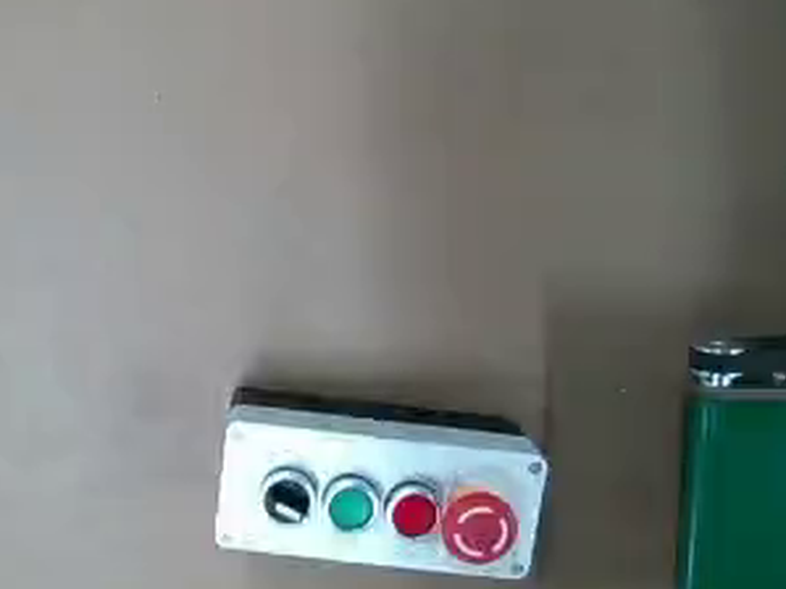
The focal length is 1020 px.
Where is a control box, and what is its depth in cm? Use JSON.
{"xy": [379, 493], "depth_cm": 53.5}
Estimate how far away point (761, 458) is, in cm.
54.2
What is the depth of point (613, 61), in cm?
56.3
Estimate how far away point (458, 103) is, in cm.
56.7
